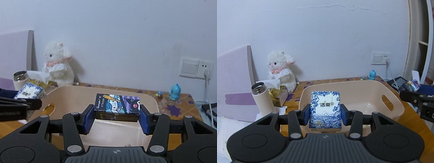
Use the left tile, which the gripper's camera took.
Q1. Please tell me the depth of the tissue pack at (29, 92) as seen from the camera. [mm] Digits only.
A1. 203

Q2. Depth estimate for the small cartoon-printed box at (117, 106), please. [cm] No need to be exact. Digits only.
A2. 13

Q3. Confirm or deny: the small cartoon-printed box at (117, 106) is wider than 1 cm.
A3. Yes

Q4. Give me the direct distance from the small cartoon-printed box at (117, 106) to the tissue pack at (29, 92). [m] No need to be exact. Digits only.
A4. 0.17

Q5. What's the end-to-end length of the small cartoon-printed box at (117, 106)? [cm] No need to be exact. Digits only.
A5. 4

